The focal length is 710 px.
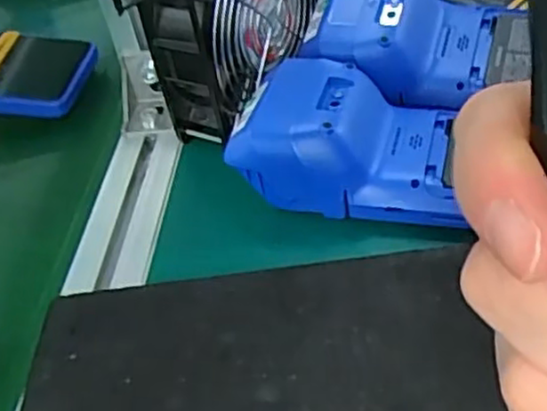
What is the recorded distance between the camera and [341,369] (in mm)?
284

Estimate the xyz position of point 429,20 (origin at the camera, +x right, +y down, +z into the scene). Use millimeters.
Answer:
(91, -109, 405)

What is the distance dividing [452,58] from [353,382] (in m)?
0.211

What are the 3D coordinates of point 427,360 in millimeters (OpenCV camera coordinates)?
(62, 62, 282)

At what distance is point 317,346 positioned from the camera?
0.966 ft

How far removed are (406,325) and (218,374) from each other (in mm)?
81

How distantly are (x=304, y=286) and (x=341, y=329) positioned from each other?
29mm

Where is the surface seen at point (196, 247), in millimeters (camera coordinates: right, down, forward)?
(-39, 21, 363)

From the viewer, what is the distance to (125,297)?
0.330 m

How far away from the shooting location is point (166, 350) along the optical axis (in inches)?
11.95

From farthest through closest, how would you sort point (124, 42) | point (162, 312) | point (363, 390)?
point (124, 42), point (162, 312), point (363, 390)

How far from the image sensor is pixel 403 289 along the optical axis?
311mm

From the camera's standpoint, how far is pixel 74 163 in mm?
431

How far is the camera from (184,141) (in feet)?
1.391

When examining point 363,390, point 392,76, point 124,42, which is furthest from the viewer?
point 124,42

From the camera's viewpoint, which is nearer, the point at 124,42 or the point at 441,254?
the point at 441,254

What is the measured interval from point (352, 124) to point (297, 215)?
0.055m

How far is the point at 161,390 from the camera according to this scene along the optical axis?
290 mm

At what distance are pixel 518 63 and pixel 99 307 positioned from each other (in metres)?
0.260

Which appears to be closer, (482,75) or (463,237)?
(463,237)

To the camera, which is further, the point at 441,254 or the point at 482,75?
the point at 482,75

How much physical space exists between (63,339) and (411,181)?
17.5 cm

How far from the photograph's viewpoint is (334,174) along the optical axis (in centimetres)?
34.4
